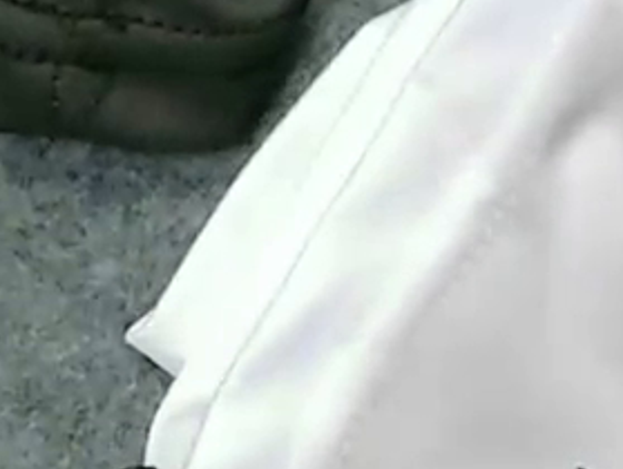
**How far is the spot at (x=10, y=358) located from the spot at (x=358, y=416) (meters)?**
The distance is about 0.051 m.

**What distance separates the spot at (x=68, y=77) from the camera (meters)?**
It's roughly 0.130 m from the lens.

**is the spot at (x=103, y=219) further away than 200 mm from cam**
nope

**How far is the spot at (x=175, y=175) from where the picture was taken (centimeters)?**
I'd say 15.0 cm.

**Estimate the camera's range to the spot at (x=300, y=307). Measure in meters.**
0.135 m from the camera.

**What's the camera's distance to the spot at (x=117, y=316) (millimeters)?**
That's 147 mm.

